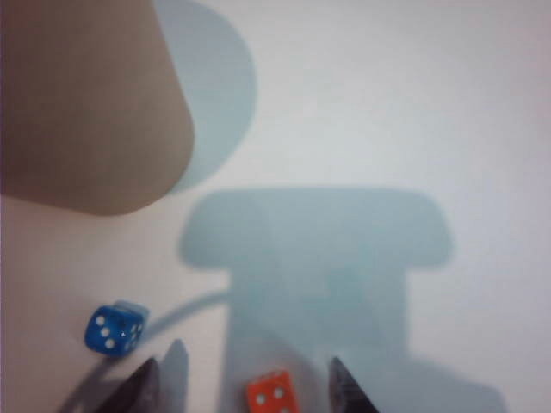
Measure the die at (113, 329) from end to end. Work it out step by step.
Actual span ≈ 1.5 cm
Endpoints: (90, 321), (138, 339)
Span in the image = sqrt((138 - 90)^2 + (339 - 321)^2) = 51 px
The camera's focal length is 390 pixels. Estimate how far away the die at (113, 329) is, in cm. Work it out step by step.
Distance from the camera = focal length * actual span / span in the image = 390 * 1.5 / 51 = 11.5 cm
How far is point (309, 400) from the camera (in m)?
0.116
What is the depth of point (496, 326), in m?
0.118
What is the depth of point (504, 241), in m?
0.124
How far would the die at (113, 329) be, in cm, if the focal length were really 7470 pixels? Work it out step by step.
Distance from the camera = focal length * actual span / span in the image = 7470 * 1.5 / 51 = 219.7 cm
